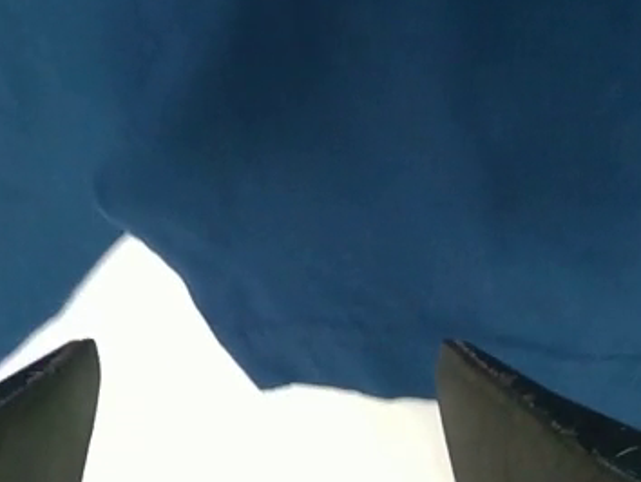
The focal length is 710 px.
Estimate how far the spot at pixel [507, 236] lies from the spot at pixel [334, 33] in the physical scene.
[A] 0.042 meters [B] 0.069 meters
[B] 0.069 meters
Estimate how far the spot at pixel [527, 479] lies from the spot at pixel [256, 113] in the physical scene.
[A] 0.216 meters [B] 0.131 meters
[B] 0.131 meters
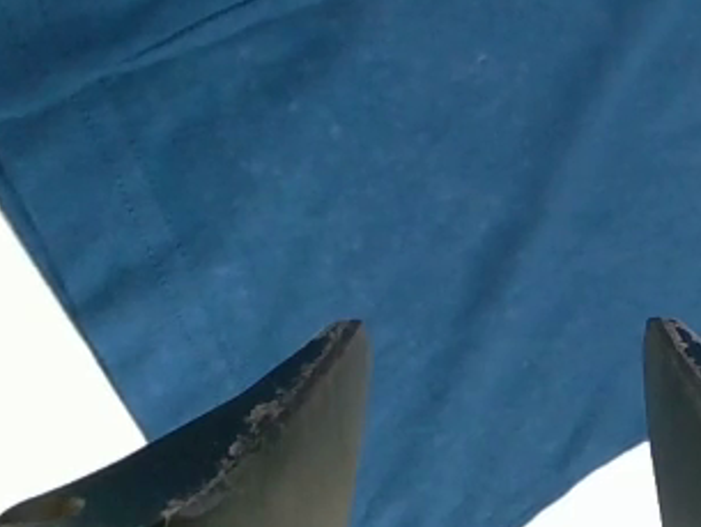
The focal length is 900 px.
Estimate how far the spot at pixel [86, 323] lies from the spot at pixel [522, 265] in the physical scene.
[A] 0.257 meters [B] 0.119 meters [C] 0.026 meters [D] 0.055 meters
[B] 0.119 meters
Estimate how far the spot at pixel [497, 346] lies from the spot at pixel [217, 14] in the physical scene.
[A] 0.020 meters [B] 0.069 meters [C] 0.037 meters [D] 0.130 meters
[D] 0.130 meters
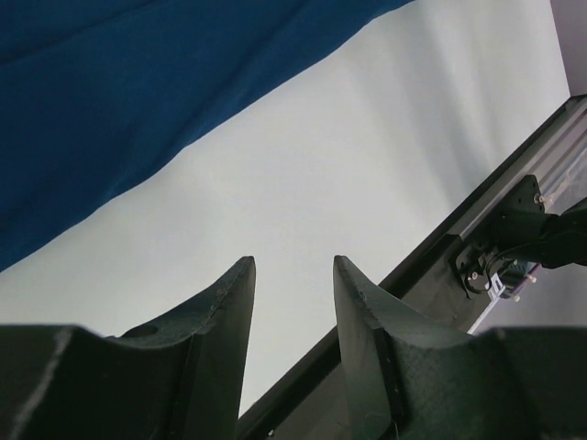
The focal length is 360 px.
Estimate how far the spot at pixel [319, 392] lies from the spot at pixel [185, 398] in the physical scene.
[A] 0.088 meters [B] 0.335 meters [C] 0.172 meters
[B] 0.335 meters
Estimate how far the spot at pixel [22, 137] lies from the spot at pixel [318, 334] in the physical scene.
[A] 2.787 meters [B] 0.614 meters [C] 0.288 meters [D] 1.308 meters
[C] 0.288 meters
